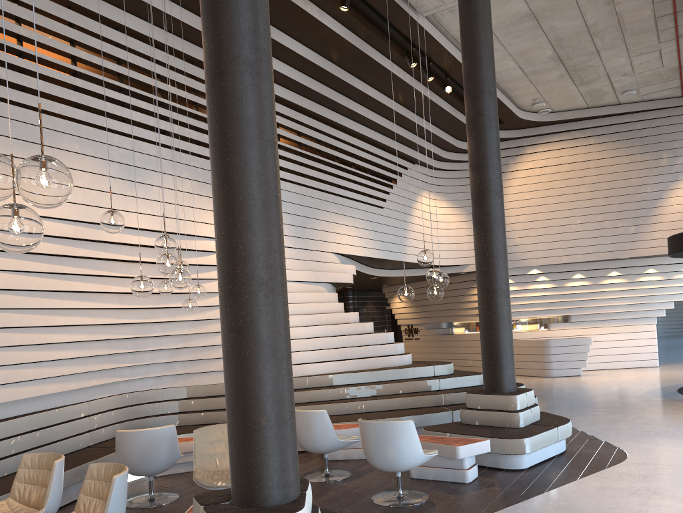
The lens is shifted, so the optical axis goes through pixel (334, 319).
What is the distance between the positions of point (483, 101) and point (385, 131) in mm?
5187

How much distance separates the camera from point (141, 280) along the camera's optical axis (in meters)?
4.33

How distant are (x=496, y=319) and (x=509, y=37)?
18.3ft

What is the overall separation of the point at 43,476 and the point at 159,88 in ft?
16.1

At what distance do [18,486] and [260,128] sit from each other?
11.4 feet

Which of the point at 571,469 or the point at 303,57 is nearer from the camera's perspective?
the point at 571,469

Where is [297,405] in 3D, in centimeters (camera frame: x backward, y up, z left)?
(-802, -117, 51)

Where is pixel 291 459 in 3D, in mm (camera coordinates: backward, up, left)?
(-3143, -745, 229)

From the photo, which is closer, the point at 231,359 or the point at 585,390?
the point at 231,359

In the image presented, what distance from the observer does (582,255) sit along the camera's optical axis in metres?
13.8

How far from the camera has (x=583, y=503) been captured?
4.91 m

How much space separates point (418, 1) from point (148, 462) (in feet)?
22.8

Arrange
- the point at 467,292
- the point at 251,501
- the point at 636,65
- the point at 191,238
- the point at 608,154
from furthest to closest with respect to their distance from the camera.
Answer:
the point at 467,292, the point at 608,154, the point at 636,65, the point at 191,238, the point at 251,501

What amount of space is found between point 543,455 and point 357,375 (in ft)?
9.81

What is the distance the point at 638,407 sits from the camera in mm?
9297

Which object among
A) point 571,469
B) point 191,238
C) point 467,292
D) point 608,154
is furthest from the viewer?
point 467,292

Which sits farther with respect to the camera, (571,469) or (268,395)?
(571,469)

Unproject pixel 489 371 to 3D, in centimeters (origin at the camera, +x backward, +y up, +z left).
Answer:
(-686, -59, -180)

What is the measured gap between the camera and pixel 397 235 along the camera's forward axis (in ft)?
41.5

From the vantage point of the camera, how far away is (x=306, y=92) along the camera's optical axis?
31.4ft

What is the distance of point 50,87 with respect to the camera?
235 inches

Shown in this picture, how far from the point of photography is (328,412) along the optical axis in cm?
803

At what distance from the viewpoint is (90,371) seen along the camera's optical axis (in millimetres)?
7047
